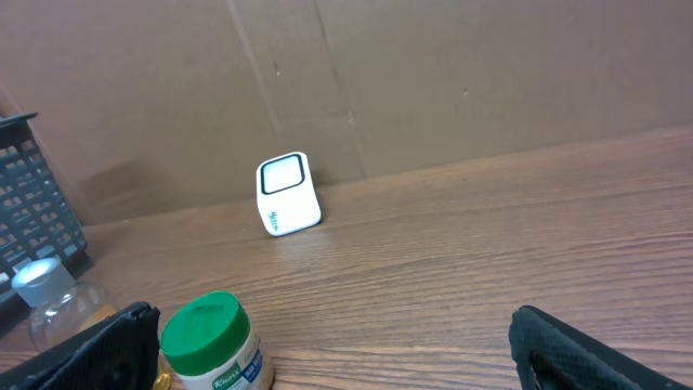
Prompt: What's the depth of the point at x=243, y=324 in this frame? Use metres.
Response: 0.279 m.

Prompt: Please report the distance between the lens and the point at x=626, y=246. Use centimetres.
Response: 33.0 cm.

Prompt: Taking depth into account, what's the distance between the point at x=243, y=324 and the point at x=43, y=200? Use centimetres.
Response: 52.4 cm.

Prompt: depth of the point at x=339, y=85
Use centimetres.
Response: 59.0 cm.

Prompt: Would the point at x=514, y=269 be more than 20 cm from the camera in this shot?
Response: Yes.

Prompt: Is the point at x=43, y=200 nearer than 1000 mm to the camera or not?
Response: Yes.

